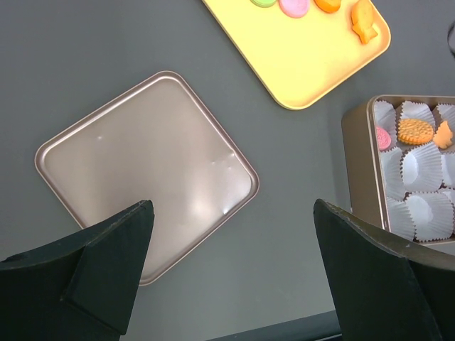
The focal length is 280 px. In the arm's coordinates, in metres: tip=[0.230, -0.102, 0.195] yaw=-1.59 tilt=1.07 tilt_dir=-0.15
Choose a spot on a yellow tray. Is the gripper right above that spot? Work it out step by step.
Yellow tray: at (301, 57)
Spot straight below the gripper: (198, 215)
Error right in the image ≈ 0.134 m
Error up in the image ≈ 0.216 m
Image right, in the arm's axes = (cos(yaw), sin(yaw)) = (cos(-1.59), sin(-1.59)) = (-0.019, -1.000)
Image up, in the arm's axes = (-sin(yaw), cos(yaw)) = (1.000, -0.019)
Move = error right × image right + error up × image up = 0.134 × (-0.019, -1.000) + 0.216 × (1.000, -0.019) = (0.213, -0.138) m
Target = tip + move = (0.230, -0.102) + (0.213, -0.138) = (0.443, -0.240) m
Distance to move = √(0.213² + (-0.138)²) = 0.254 m
Lined up (within 0.02 m)? 0.254 ≥ 0.02, so no
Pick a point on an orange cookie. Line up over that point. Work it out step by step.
Orange cookie: at (414, 131)
Spot straight below the gripper: (198, 215)
Error right in the image ≈ 0.284 m
Error up in the image ≈ 0.112 m
Image right, in the arm's axes = (cos(yaw), sin(yaw)) = (cos(-1.59), sin(-1.59)) = (-0.019, -1.000)
Image up, in the arm's axes = (-sin(yaw), cos(yaw)) = (1.000, -0.019)
Move = error right × image right + error up × image up = 0.284 × (-0.019, -1.000) + 0.112 × (1.000, -0.019) = (0.107, -0.286) m
Target = tip + move = (0.230, -0.102) + (0.107, -0.286) = (0.337, -0.388) m
Distance to move = √(0.107² + (-0.286)²) = 0.305 m
Lined up to begin with (within 0.02 m)? 0.305 ≥ 0.02, so no
